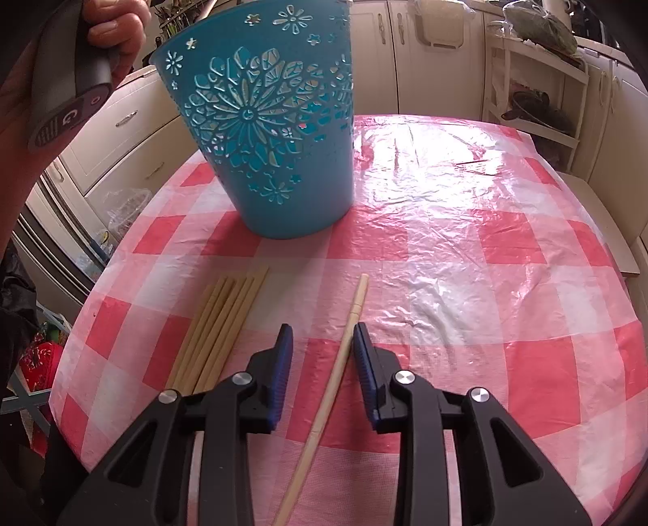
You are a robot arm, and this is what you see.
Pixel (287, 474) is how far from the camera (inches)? 3.4 in
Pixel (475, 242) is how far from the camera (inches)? 5.9 in
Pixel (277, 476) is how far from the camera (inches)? 3.4 in
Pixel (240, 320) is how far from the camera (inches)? 5.7 in
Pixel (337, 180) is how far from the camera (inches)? 6.3 in
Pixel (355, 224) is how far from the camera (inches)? 7.1 in
